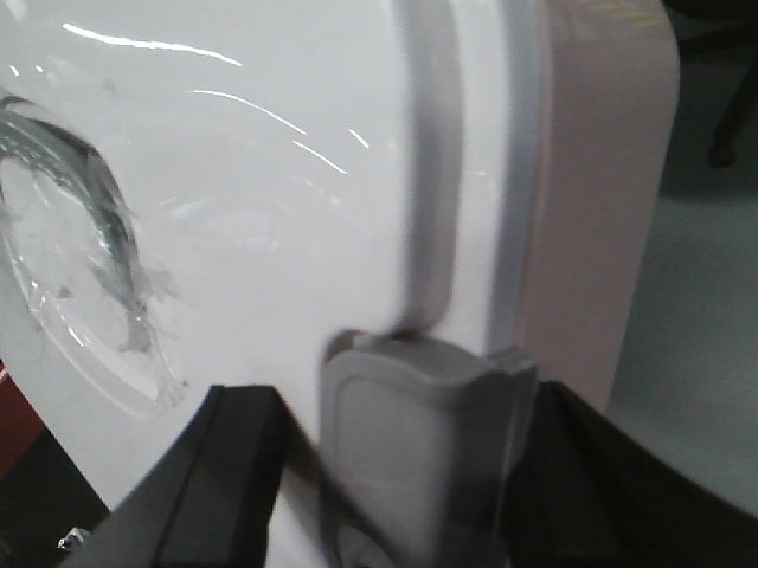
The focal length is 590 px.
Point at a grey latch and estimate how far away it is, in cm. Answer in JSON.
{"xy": [424, 425], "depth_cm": 8.5}
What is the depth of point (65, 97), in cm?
13.8
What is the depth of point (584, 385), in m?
0.141
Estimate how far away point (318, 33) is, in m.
0.094
